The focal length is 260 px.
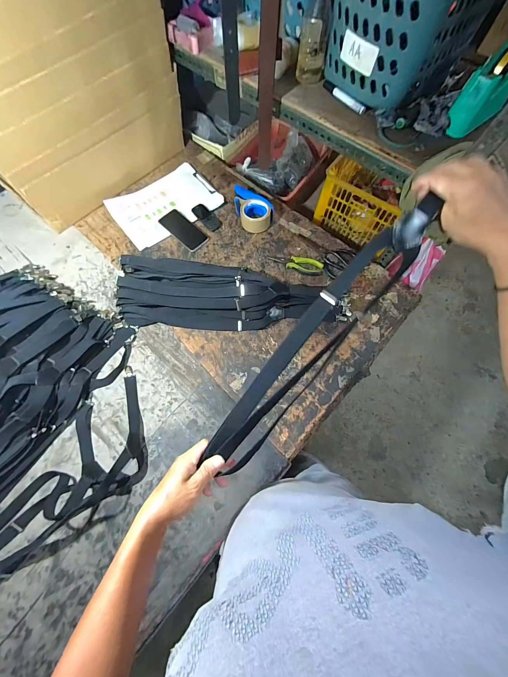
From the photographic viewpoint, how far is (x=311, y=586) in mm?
218

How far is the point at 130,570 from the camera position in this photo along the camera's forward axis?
31.6 centimetres

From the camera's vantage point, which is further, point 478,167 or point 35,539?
point 35,539

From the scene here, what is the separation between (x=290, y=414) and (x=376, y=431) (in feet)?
3.137

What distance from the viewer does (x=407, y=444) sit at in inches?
52.19

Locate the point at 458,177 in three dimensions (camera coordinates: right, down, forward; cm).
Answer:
(23.8, -18.7, 30.5)

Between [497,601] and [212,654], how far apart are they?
0.207 metres

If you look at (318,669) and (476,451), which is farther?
(476,451)

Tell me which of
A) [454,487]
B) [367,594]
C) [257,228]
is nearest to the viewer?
[367,594]

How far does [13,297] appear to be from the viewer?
0.605 m

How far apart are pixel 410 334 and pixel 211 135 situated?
1.344 m

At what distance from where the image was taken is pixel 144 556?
32.7cm

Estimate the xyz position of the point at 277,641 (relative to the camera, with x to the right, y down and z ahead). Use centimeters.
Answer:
(1.7, 22.4, 19.4)

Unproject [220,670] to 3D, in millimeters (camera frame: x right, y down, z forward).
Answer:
(-24, 244, 193)

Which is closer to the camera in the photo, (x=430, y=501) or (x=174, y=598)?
(x=174, y=598)

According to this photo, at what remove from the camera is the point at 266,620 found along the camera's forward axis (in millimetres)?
210

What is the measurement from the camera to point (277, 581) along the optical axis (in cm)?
23.9

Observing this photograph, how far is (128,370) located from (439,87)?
0.985 m

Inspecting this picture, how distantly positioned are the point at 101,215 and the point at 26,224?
0.215 metres

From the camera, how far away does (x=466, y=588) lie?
17.8 centimetres

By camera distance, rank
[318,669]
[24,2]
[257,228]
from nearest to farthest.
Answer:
1. [318,669]
2. [24,2]
3. [257,228]

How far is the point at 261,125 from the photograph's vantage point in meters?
0.656

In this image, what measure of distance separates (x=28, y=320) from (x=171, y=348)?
1.047 feet
